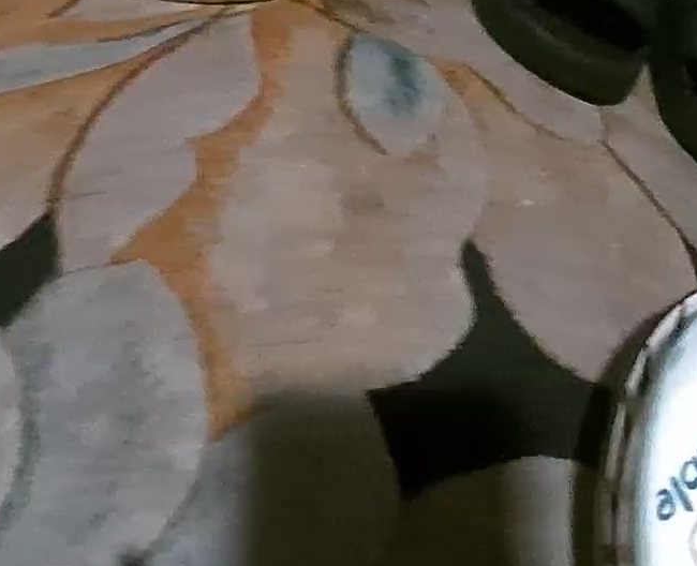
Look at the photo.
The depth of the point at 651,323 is 243 mm.
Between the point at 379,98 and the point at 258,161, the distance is 63 mm.
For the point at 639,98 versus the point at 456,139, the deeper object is the point at 639,98.
